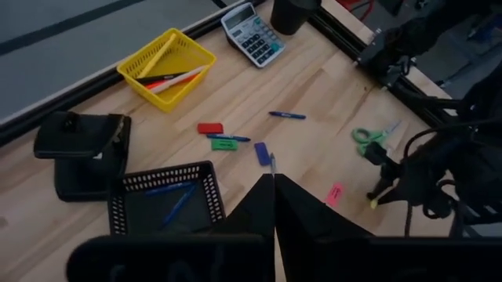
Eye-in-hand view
Prompt: Check the distance from my fingertips to the small pink block eraser located at x=335, y=193. Answer in millimetres.
Response: 449 millimeters

